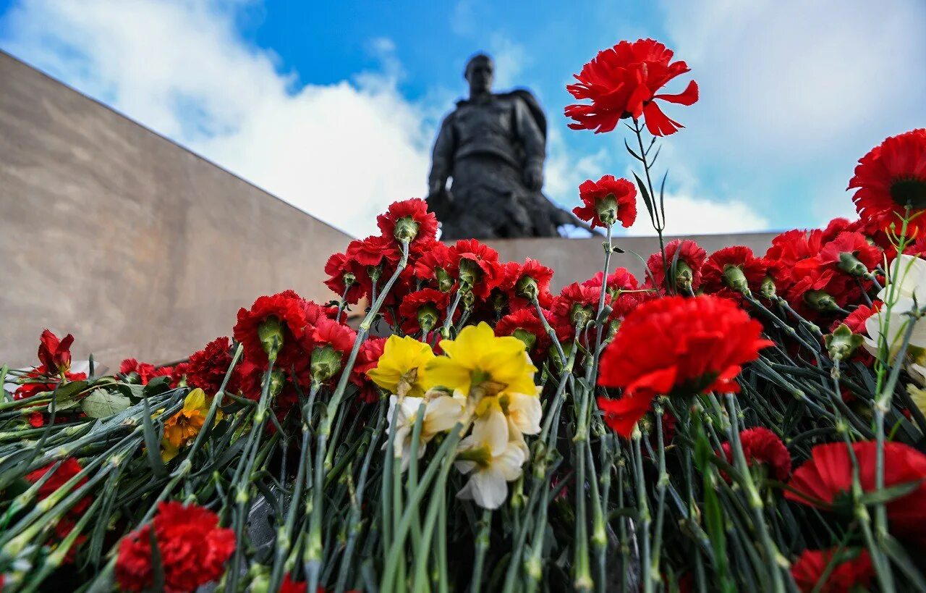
Work out how far the yellow flower at column 482, row 363 is from the camera's viewpoint.
about 418 mm
